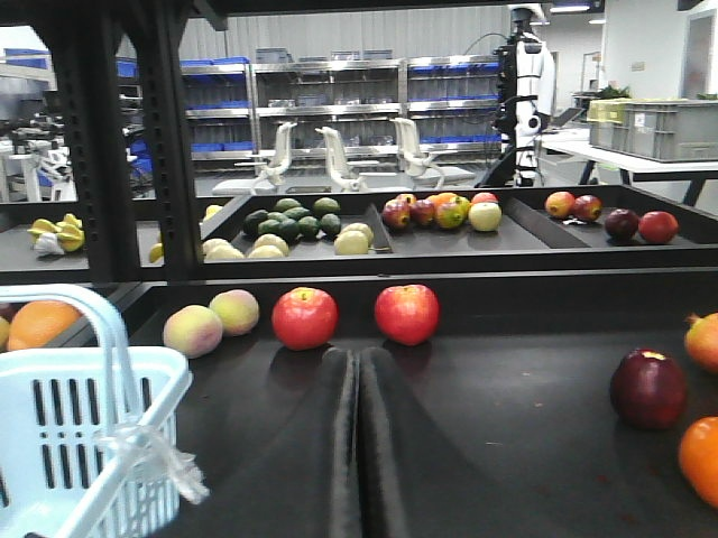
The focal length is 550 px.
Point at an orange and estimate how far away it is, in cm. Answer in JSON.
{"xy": [699, 443], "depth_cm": 50.3}
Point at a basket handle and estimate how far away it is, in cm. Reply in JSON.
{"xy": [103, 316], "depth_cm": 36.4}
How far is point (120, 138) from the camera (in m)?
0.953
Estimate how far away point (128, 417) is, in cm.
38.3
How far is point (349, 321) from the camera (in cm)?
93.3
